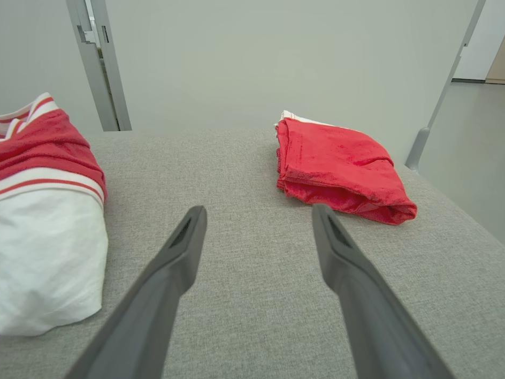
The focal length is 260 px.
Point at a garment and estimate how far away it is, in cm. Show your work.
Position in the image: (336, 166)
Endpoints: (276, 151), (403, 187)
Size in pixels = √((403 − 276)² + (187 − 151)²) = 132 px
Physical size ≈ 13.9 cm
Distance from the camera = focal length × physical size ÷ size in pixels = 260 × 13.9 ÷ 132 = 27.4 cm
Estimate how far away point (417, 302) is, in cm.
21.0
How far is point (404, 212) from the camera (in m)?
0.264
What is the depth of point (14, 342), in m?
0.166
